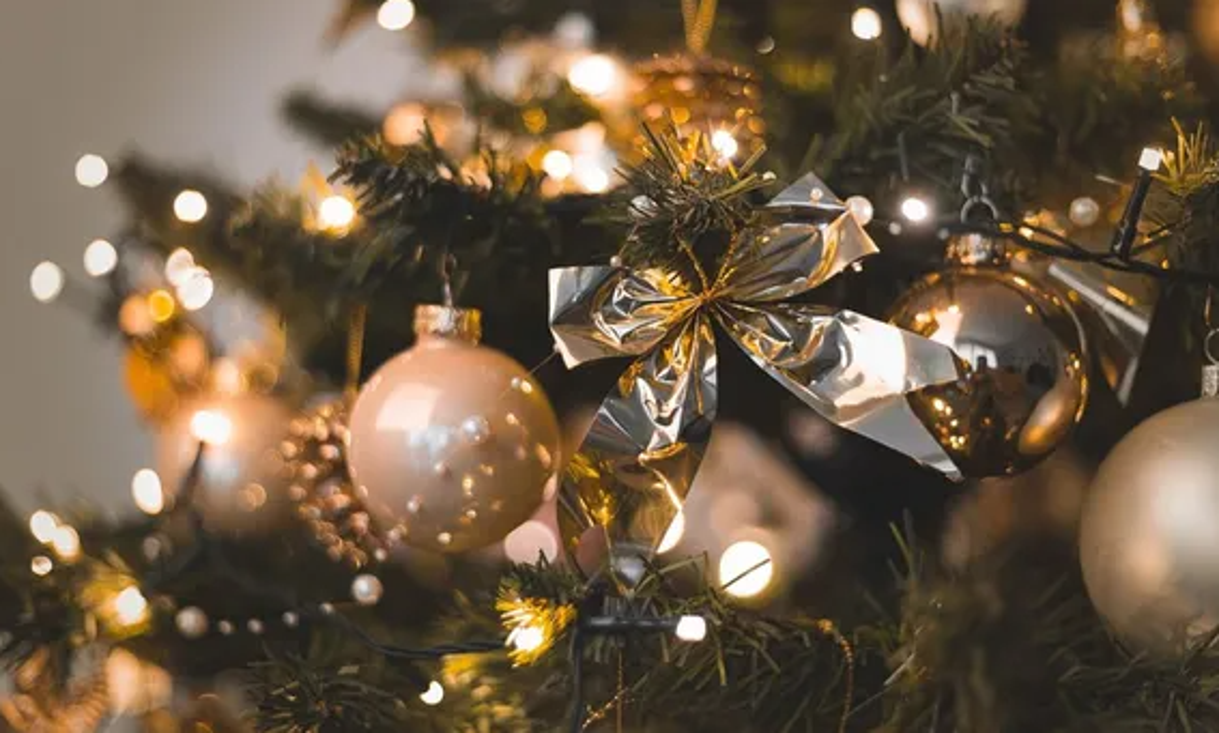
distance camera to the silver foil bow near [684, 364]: 53 cm
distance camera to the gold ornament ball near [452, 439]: 56 cm
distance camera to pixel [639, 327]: 52 cm
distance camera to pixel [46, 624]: 62 cm
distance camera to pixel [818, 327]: 52 cm
